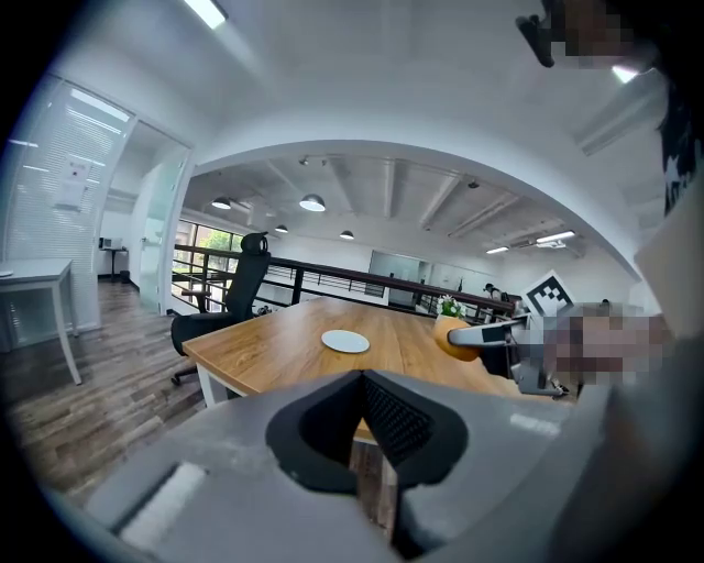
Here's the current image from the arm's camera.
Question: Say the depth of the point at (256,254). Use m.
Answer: about 1.07 metres

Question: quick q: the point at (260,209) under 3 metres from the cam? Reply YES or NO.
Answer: NO

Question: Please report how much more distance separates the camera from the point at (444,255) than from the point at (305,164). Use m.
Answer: about 3.18 metres

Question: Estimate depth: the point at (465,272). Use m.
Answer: about 5.82 metres

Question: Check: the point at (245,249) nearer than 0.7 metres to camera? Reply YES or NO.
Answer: NO

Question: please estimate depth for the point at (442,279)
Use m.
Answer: about 6.10 metres

